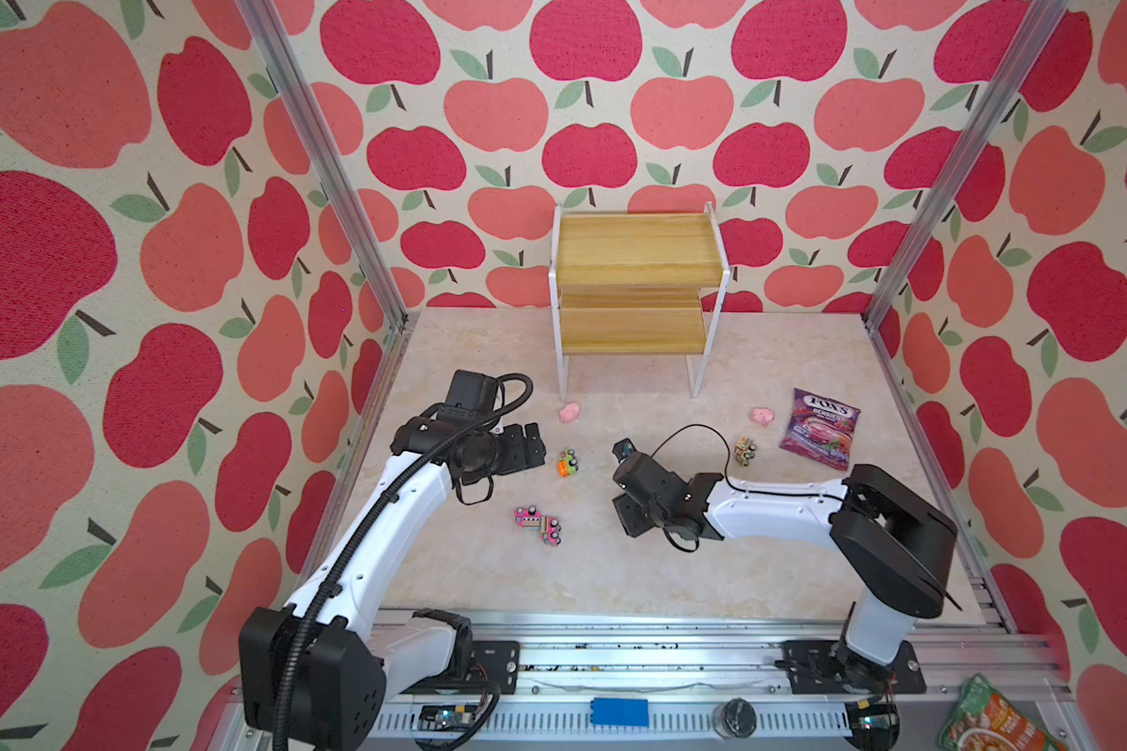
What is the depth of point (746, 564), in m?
0.86
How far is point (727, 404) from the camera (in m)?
1.08
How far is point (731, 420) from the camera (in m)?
1.05
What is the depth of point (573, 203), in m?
1.05
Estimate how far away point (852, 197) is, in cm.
103.5
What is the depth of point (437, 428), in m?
0.56
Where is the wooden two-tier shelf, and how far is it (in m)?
(624, 284), 0.819 m
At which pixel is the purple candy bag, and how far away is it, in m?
(819, 428), 0.998 m
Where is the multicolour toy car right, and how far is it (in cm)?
(744, 449), 97.0 cm
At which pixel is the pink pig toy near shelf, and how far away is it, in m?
(569, 414), 1.029 m
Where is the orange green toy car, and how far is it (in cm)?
(567, 465), 95.2 cm
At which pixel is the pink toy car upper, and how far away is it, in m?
(528, 518), 0.883 m
